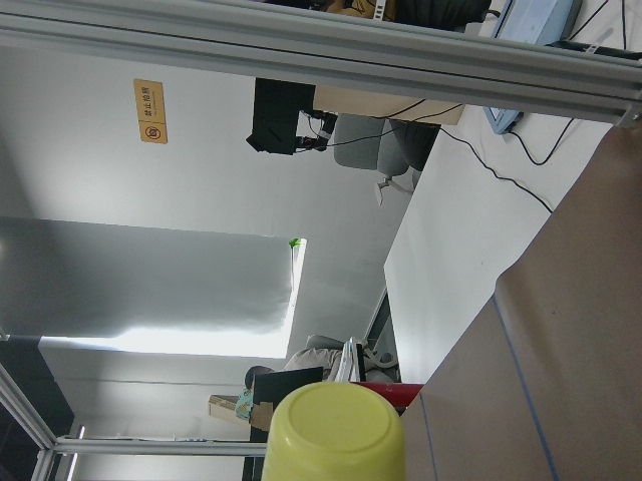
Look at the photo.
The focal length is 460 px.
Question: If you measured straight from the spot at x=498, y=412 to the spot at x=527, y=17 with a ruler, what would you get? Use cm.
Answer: 73.4

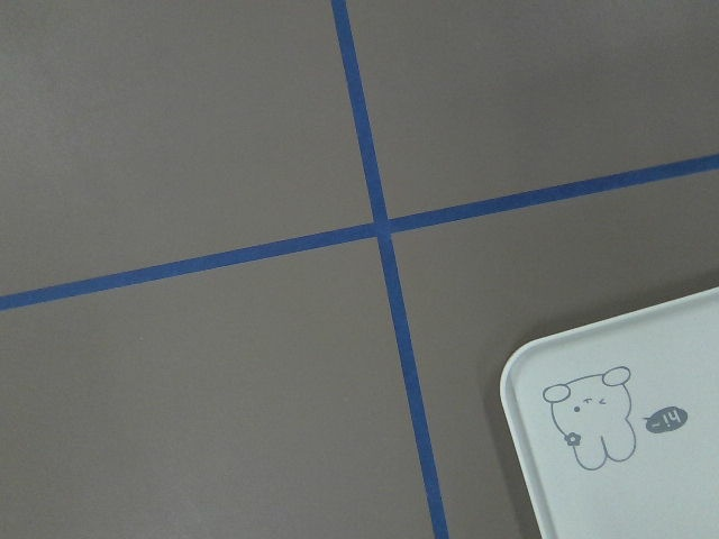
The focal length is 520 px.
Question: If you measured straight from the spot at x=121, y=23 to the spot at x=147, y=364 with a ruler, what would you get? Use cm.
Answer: 24.1

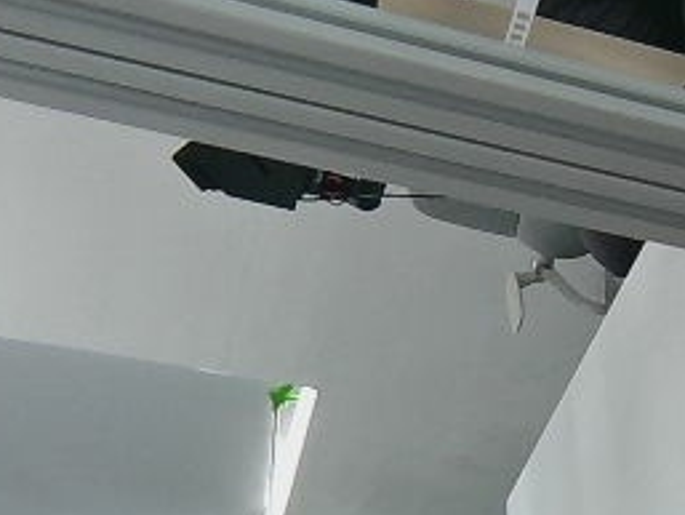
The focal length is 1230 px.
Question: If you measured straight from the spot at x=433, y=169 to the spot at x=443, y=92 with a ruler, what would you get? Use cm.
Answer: 3.7

